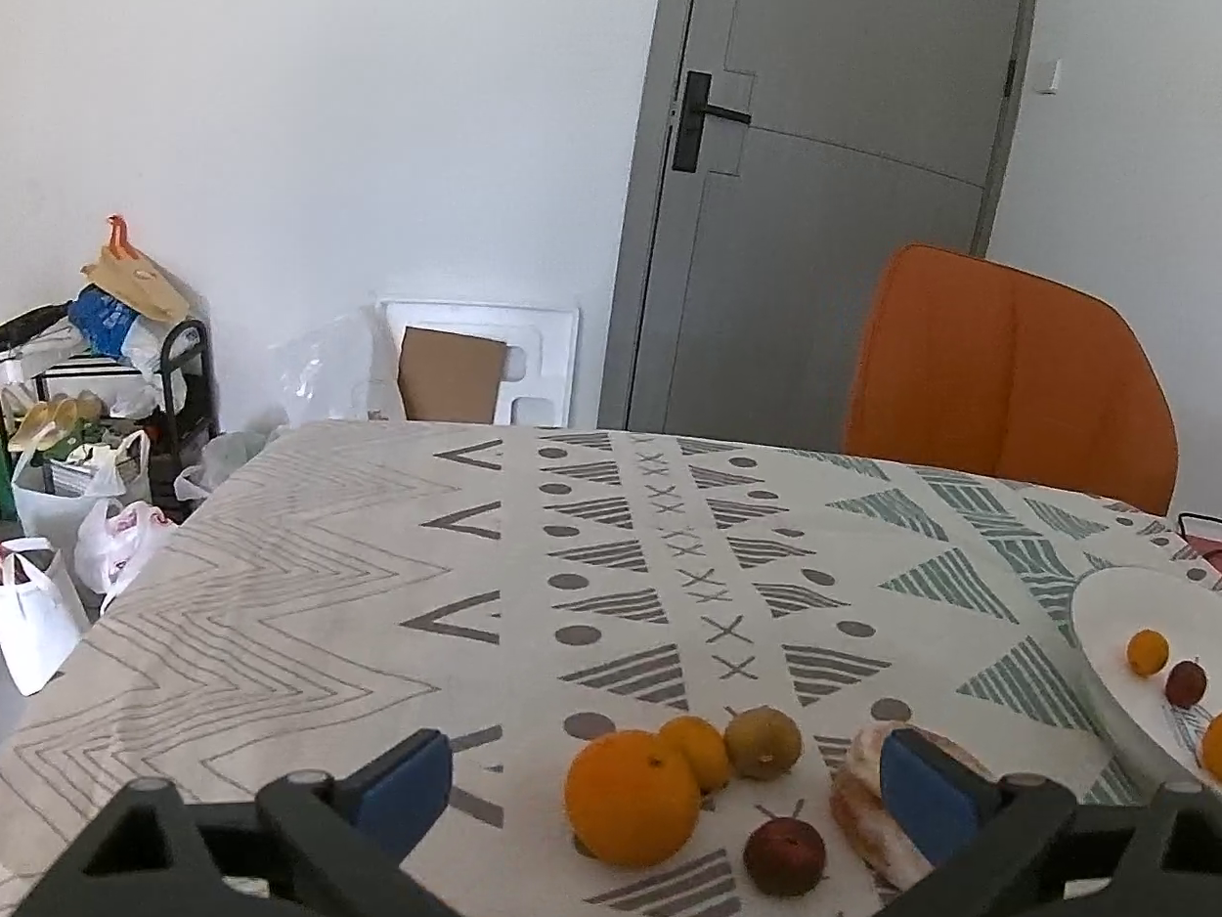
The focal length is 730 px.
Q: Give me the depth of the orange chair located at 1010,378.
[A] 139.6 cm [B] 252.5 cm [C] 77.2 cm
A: C
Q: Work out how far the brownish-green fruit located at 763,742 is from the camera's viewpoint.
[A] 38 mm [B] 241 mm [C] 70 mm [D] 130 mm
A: B
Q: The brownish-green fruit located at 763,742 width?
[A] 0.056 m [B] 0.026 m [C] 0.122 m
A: B
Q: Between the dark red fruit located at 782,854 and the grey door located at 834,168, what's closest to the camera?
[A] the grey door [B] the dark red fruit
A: B
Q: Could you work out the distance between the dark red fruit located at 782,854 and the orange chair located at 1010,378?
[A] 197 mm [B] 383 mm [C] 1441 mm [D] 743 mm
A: D
